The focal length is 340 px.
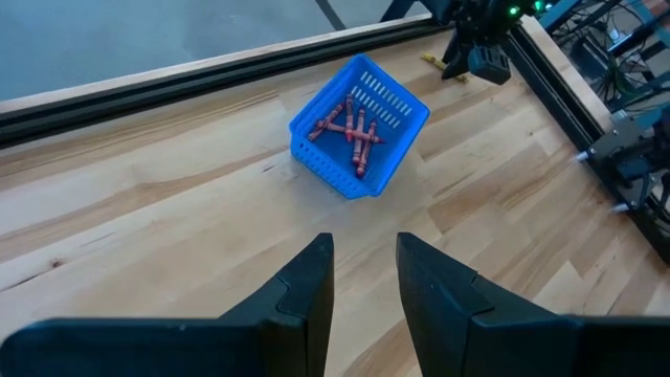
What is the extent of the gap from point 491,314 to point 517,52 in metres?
0.704

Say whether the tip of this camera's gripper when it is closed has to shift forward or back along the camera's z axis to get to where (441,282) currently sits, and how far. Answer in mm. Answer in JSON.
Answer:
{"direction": "back", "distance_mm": 37}

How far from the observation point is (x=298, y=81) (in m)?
0.429

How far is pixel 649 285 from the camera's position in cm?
53.3

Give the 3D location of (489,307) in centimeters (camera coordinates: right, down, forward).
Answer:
(2.8, 2.1, 6.1)

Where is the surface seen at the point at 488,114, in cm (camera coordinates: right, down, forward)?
(24.5, -12.4, 54.7)

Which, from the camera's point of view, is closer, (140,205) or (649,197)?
(140,205)

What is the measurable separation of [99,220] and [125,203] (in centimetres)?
2.4

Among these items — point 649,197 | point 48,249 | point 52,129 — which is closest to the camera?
point 48,249

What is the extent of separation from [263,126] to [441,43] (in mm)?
364

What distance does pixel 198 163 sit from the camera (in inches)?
13.50

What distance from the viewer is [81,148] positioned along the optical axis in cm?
30.8

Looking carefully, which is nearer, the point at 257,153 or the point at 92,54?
the point at 257,153

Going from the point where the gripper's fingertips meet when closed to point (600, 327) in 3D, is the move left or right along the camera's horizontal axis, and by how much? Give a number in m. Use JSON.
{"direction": "right", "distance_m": 0.017}

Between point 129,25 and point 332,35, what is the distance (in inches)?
49.99

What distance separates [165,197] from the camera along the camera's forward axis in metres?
0.319

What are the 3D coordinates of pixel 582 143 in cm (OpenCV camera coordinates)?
(43.7, -8.4, 59.9)

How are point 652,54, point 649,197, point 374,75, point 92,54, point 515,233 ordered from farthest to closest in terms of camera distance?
point 652,54 → point 92,54 → point 649,197 → point 515,233 → point 374,75

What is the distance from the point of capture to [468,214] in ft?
1.480

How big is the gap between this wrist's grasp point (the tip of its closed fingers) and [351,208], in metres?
0.280

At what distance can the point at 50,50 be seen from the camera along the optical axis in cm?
118.1

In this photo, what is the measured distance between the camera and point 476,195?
0.469 m

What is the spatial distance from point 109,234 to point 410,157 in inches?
13.61

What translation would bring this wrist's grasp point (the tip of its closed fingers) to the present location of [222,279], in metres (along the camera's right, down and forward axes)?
(-0.116, 0.062, 0.202)

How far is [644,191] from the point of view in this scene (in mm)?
571

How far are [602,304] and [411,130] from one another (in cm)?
38.1

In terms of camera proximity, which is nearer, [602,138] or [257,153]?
[257,153]
